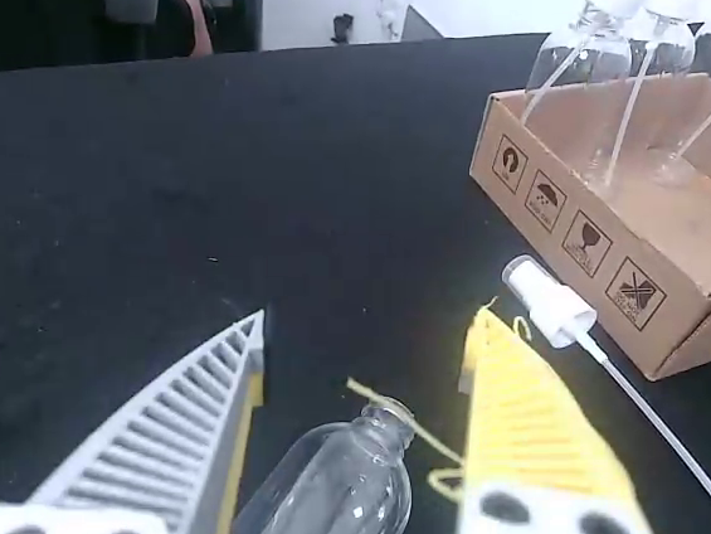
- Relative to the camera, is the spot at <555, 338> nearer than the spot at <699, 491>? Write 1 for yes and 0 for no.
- 0
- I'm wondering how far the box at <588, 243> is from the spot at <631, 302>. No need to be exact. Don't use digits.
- Four centimetres.
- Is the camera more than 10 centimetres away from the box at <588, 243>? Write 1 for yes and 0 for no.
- 1
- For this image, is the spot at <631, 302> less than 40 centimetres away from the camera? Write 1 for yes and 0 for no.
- 1
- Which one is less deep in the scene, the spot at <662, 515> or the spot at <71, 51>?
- The spot at <662, 515>.
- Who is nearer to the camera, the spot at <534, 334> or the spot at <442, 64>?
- The spot at <534, 334>.
